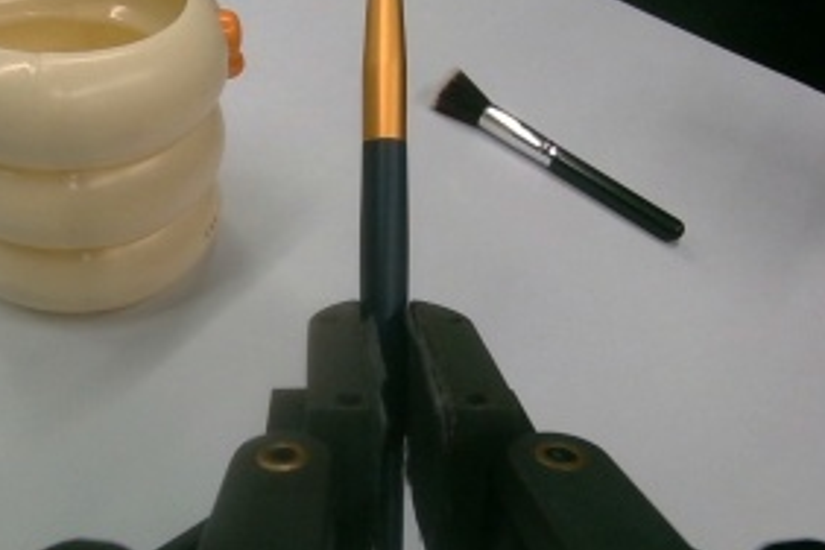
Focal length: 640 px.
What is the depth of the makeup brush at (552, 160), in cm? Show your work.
Physical size ≈ 14.1 cm
Opposite edges: (446, 88), (671, 241)
Size in pixels = √((671 − 446)² + (241 − 88)²) = 272 px
Depth = focal length × physical size ÷ size in pixels = 640 × 14.1 ÷ 272 = 33.2 cm
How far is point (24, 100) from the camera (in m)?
0.160
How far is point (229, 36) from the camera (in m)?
0.198
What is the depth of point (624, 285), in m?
0.293
